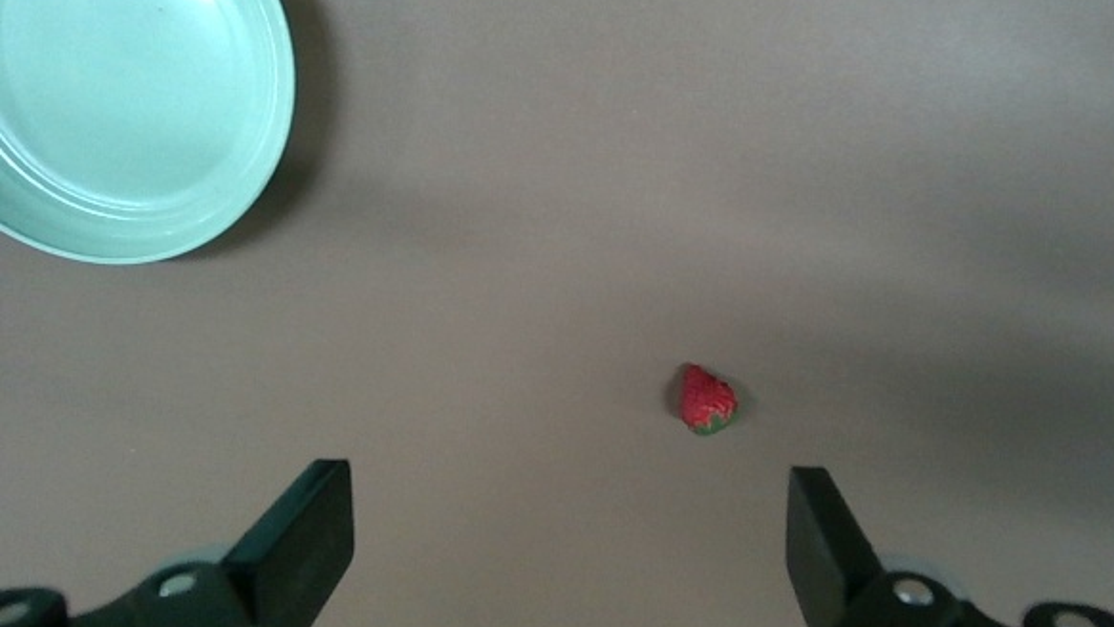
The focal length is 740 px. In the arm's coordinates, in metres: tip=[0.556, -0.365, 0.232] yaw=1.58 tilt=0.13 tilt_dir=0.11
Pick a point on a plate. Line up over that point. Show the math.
Plate: pixel (134, 50)
Spot straight below the gripper: (592, 251)
Offset right in the picture ≈ -0.224 m
Offset up in the picture ≈ 0.109 m
Picture right, in the arm's axes = (cos(yaw), sin(yaw)) = (cos(1.58), sin(1.58)) = (-0.009, 1.000)
Picture up, in the arm's axes = (-sin(yaw), cos(yaw)) = (-1.000, -0.009)
Move = offset right × picture right + offset up × picture up = -0.224 × (-0.009, 1.000) + 0.109 × (-1.000, -0.009) = (-0.107, -0.225) m
Goal = tip + move = (0.556, -0.365) + (-0.107, -0.225) = (0.449, -0.590) m
Length of the move = √((-0.107)² + (-0.225)²) = 0.249 m
Lined up before moving (within 0.02 m)? 0.249 ≥ 0.02, so no
